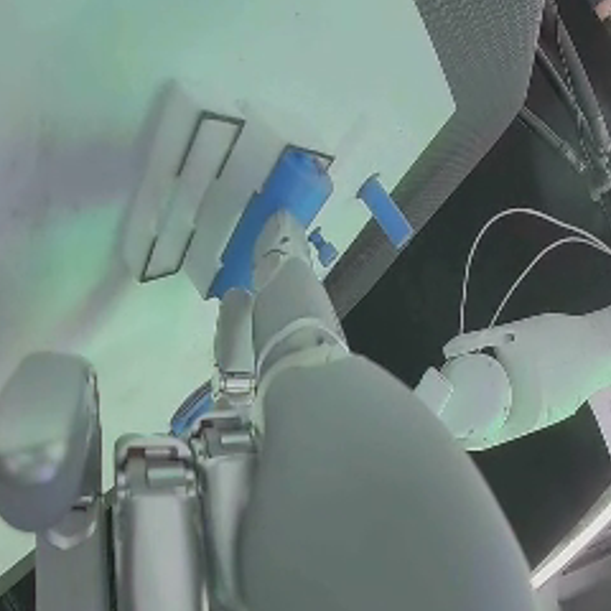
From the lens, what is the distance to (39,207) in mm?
75

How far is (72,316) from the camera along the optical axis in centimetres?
11.0

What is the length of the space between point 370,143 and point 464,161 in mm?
360

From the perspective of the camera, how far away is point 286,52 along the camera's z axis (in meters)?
0.109

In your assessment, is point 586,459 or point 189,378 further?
point 586,459

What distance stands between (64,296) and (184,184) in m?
0.052

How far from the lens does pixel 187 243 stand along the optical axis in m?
0.120

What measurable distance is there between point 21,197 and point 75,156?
1.6 cm

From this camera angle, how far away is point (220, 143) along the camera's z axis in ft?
0.323

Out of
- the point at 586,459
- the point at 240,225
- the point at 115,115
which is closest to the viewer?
the point at 115,115

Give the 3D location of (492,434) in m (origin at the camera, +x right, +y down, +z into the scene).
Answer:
(0.203, 0.103, 0.327)

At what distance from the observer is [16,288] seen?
0.081m

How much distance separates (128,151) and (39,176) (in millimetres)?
26

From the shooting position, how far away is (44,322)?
99mm

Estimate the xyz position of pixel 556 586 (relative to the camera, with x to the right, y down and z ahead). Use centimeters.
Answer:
(232.9, 189.0, 215.3)

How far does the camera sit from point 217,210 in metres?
0.118

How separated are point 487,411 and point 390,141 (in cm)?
23.8

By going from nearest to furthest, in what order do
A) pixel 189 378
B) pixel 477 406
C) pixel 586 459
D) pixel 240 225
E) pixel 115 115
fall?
pixel 115 115 → pixel 240 225 → pixel 189 378 → pixel 477 406 → pixel 586 459

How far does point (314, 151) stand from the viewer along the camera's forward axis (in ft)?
0.414

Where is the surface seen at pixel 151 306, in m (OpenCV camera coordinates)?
(-0.071, -0.001, 0.150)

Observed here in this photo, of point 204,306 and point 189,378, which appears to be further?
point 189,378

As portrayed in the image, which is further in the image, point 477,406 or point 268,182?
point 477,406
